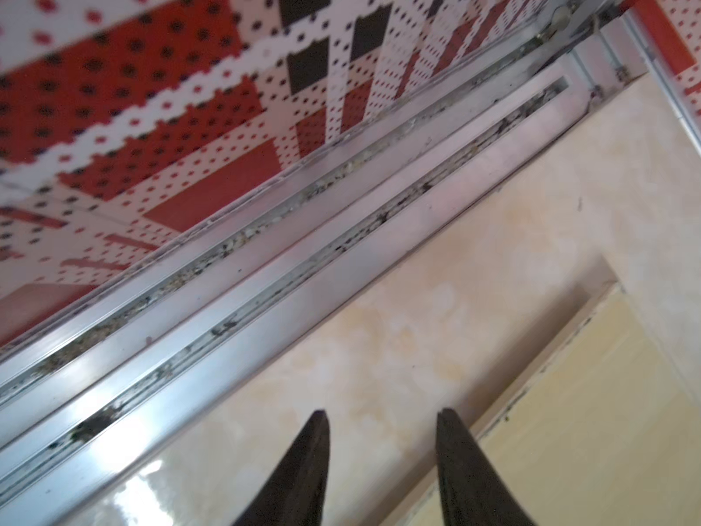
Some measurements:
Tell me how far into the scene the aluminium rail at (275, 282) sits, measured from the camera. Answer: 0.156 metres
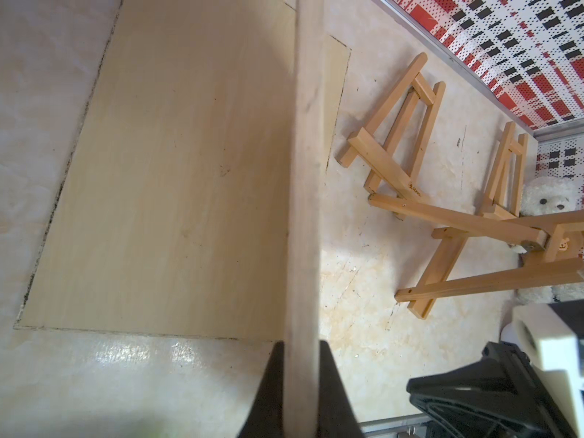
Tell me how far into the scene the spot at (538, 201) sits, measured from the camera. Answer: 0.613 metres
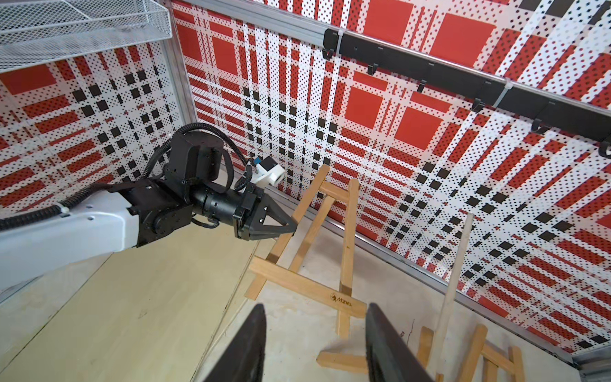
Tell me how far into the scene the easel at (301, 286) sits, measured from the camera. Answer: 0.334 metres
